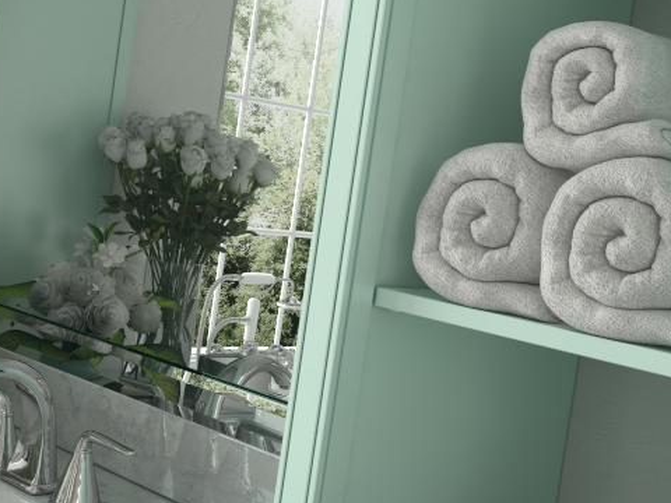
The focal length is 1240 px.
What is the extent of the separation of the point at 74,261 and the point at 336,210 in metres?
1.10

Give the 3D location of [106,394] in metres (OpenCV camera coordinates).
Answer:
(-0.39, 0.24, 2.09)

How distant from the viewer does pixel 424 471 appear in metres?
1.33

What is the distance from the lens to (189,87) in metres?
2.01

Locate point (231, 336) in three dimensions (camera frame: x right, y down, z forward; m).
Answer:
(-0.16, 0.13, 1.91)

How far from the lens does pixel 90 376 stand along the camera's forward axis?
2.13 m

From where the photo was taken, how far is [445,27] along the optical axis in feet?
4.07

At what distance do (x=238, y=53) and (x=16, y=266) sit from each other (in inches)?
27.0

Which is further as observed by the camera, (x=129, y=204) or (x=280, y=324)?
(x=129, y=204)

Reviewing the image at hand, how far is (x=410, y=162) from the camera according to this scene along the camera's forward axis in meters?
1.23

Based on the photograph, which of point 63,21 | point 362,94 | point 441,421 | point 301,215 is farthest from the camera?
point 63,21

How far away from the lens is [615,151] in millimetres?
1076

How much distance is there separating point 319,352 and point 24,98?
132cm

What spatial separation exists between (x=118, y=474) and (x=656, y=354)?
4.08 ft

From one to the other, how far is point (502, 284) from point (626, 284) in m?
0.13

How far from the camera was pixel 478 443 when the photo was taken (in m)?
1.39

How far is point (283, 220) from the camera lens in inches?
72.9

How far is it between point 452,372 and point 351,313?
190 mm

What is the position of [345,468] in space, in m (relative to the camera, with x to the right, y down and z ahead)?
(0.01, 0.21, 1.23)

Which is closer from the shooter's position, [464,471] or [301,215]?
[464,471]

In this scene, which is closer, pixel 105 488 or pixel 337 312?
pixel 337 312

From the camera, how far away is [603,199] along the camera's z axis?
1072 millimetres

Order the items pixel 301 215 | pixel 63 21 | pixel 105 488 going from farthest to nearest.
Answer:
pixel 63 21 > pixel 105 488 > pixel 301 215
